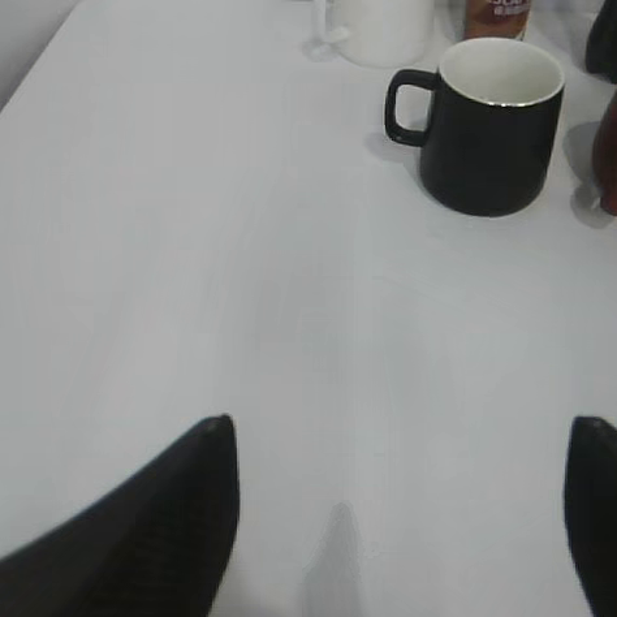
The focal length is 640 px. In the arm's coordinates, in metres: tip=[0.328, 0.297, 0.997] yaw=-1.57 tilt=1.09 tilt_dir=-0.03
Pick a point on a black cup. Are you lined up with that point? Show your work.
Black cup: at (496, 90)
Spot straight below the gripper: below the picture
Gap right in the picture ≈ 0.080 m
Gap up in the picture ≈ 0.348 m
Picture right, in the arm's axes = (cos(yaw), sin(yaw)) = (cos(-1.57), sin(-1.57)) = (0.001, -1.000)
Picture up, in the arm's axes = (-sin(yaw), cos(yaw)) = (1.000, 0.001)
Move = gap right * picture right + gap up * picture up = 0.080 * (0.001, -1.000) + 0.348 * (1.000, 0.001) = (0.348, -0.080) m
New position = tip + move = (0.328, 0.297) + (0.348, -0.080) = (0.676, 0.217) m
Length of the move = sqrt(0.348^2 + (-0.080)^2) = 0.357 m
Lined up (within 0.02 m)? 0.357 >= 0.02, so no
